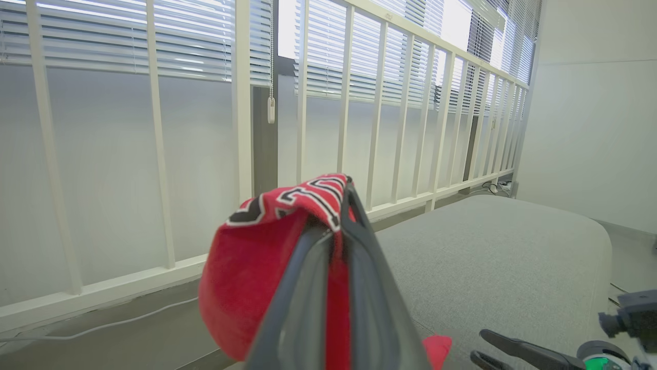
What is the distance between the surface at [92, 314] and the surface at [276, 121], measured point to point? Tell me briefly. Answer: Approximately 0.84 meters.
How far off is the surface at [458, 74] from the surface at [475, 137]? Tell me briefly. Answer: About 0.58 meters.
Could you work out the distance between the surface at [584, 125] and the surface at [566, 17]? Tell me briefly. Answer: roughly 0.87 meters
